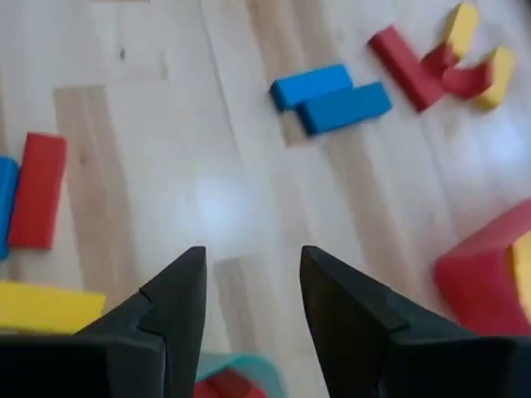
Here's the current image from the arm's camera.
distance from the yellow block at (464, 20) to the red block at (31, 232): 47.3 centimetres.
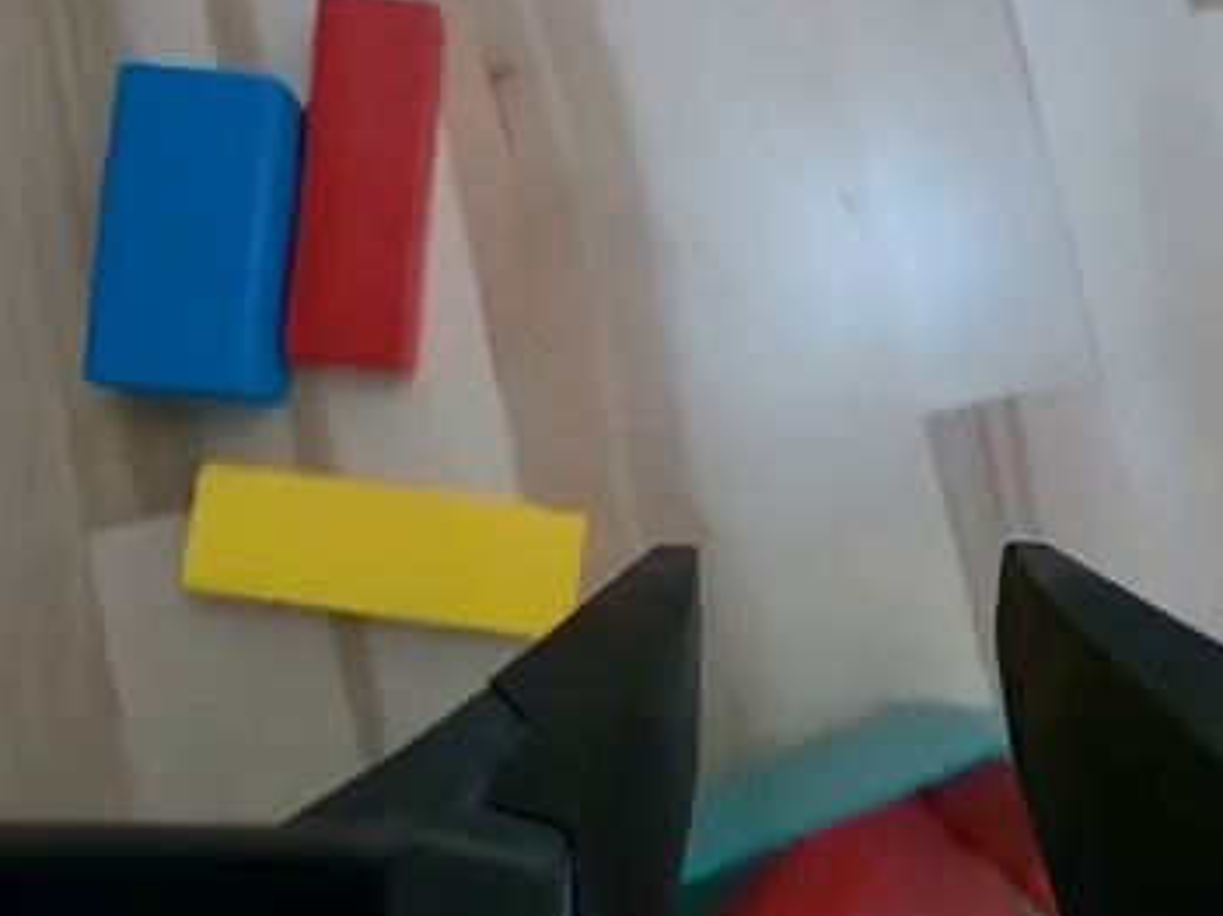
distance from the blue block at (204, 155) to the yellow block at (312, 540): 7.5 centimetres.
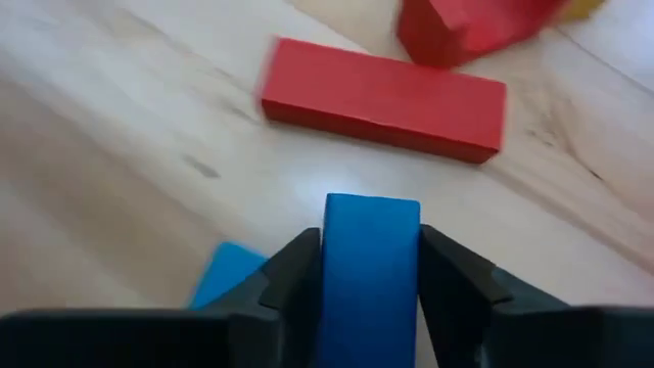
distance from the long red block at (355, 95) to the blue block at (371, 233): 5.4 centimetres.
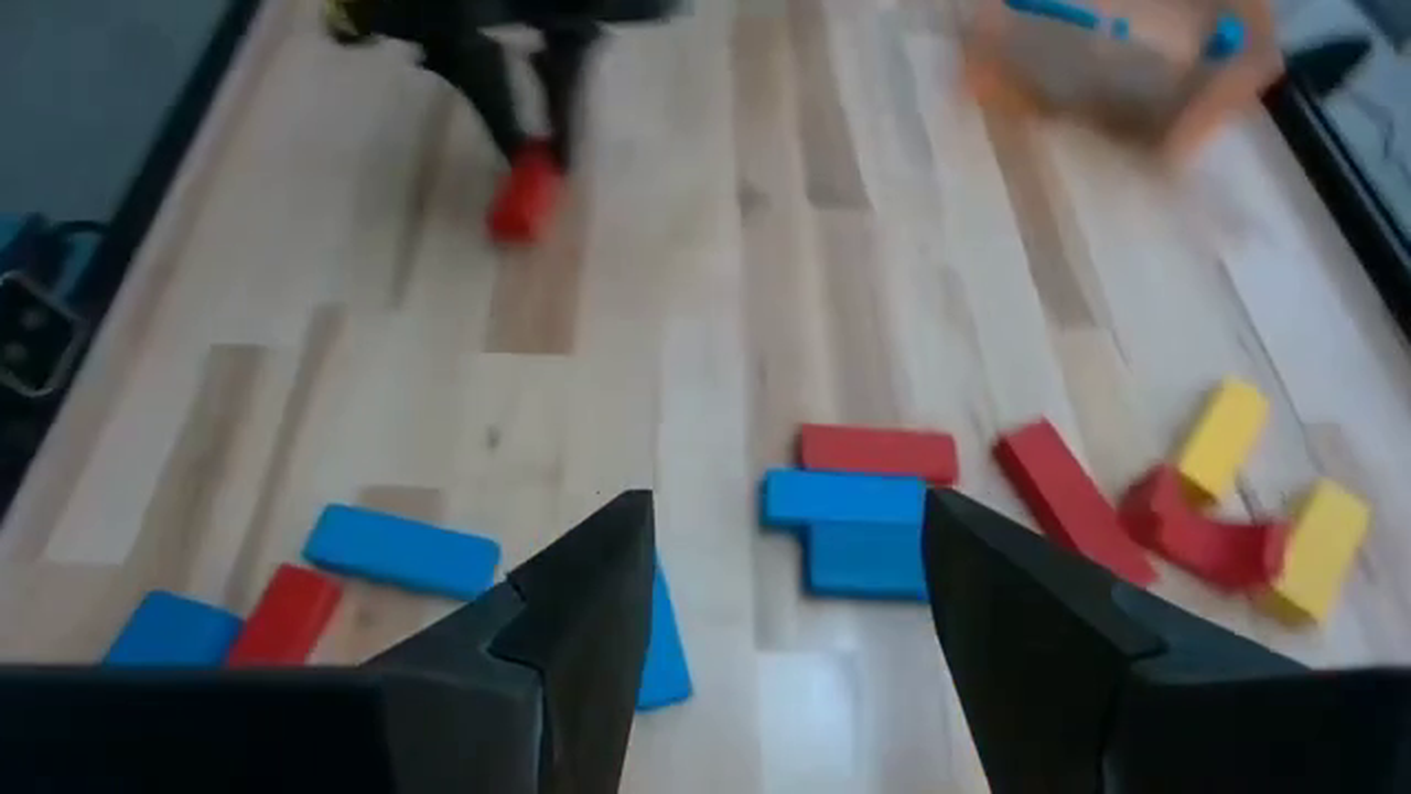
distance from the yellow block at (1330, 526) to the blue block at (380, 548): 43.4 centimetres.
